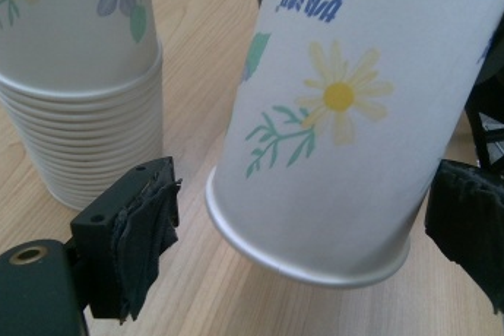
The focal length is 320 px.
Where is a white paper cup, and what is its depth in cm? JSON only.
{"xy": [364, 63], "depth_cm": 6.8}
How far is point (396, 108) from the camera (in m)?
0.072
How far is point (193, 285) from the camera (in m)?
0.182
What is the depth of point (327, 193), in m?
0.079
